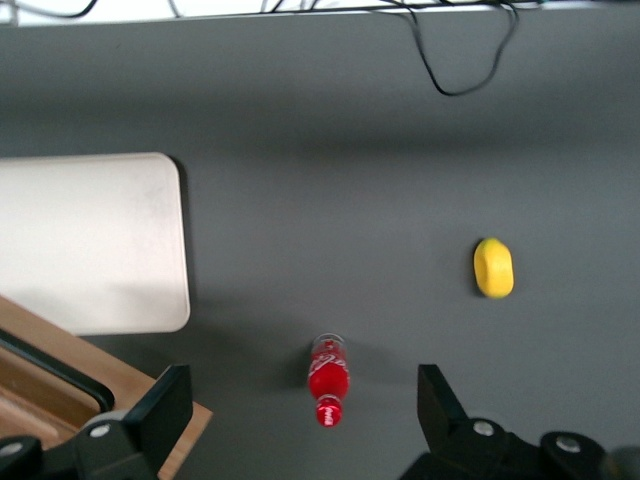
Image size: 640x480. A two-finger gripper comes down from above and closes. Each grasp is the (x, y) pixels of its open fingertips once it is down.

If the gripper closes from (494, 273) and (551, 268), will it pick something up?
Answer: No

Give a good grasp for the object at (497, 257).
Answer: [[467, 282], [515, 251]]

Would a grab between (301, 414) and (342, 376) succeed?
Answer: Yes

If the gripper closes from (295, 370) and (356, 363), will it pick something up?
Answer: No

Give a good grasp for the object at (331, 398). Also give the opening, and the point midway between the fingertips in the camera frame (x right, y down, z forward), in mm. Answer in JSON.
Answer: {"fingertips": [[307, 394], [351, 404]], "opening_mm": 52, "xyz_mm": [6, 182, 440]}

